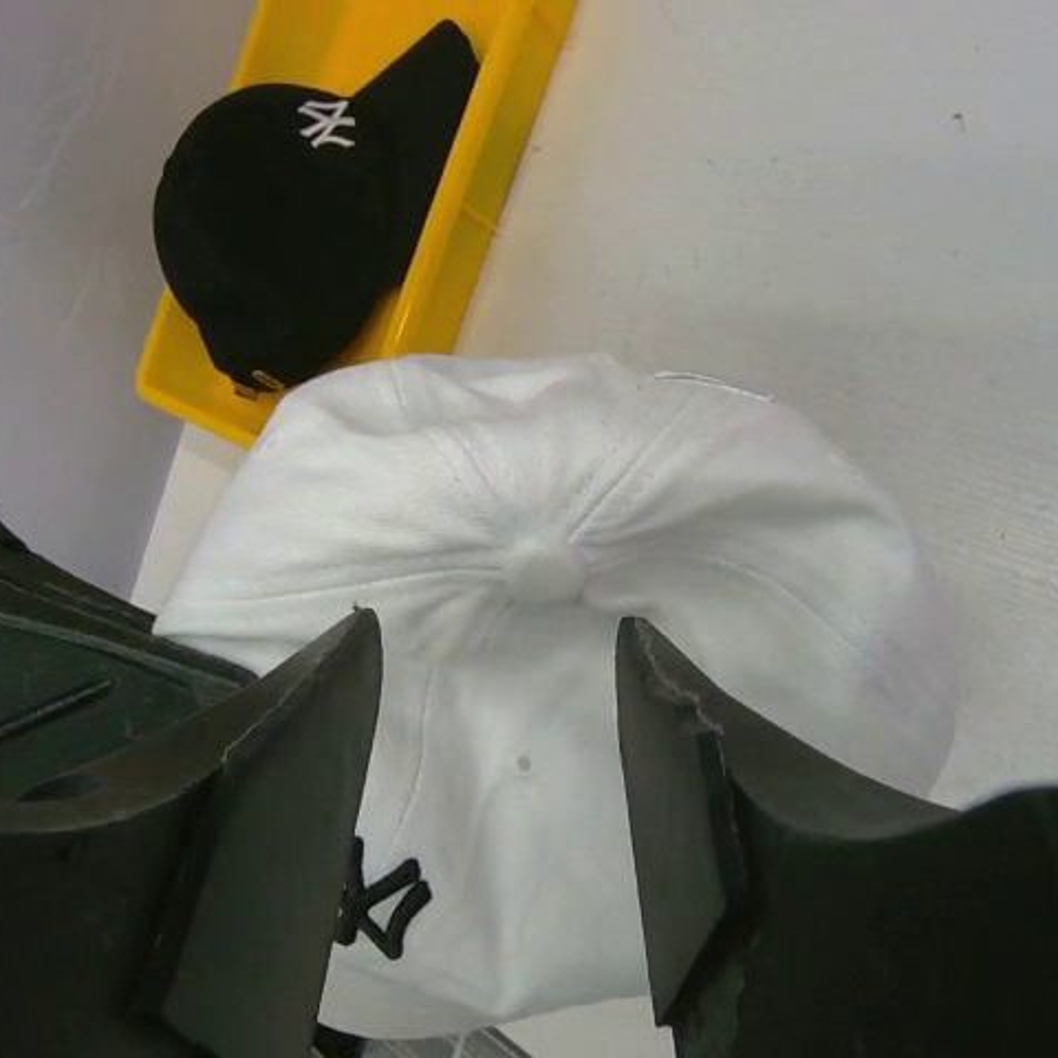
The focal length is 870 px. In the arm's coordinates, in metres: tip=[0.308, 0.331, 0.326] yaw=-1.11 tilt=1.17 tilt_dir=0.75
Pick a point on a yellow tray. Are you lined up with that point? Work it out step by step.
Yellow tray: at (490, 155)
Where the gripper would land if it went straight down: (878, 686)
Error right in the image ≈ -0.192 m
Error up in the image ≈ 0.317 m
Image right, in the arm's axes = (cos(yaw), sin(yaw)) = (cos(-1.11), sin(-1.11)) = (0.445, -0.896)
Image up, in the arm's axes = (-sin(yaw), cos(yaw)) = (0.896, 0.445)
Move = error right × image right + error up × image up = -0.192 × (0.445, -0.896) + 0.317 × (0.896, 0.445) = (0.199, 0.313) m
Goal = tip + move = (0.308, 0.331) + (0.199, 0.313) = (0.507, 0.644) m
Distance to move = √(0.199² + 0.313²) = 0.371 m
Lined up (within 0.02 m)? 0.371 ≥ 0.02, so no
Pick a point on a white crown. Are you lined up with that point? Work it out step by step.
White crown: at (554, 554)
Where the gripper would land if it went straight down: (878, 686)
Error right in the image ≈ -0.007 m
Error up in the image ≈ 0.020 m
Image right, in the arm's axes = (cos(yaw), sin(yaw)) = (cos(-1.11), sin(-1.11)) = (0.445, -0.896)
Image up, in the arm's axes = (-sin(yaw), cos(yaw)) = (0.896, 0.445)
Move = error right × image right + error up × image up = -0.007 × (0.445, -0.896) + 0.020 × (0.896, 0.445) = (0.015, 0.015) m
Goal = tip + move = (0.308, 0.331) + (0.015, 0.015) = (0.323, 0.346) m
Distance to move = √(0.015² + 0.015²) = 0.021 m
Lined up (within 0.02 m)? 0.021 ≥ 0.02, so no
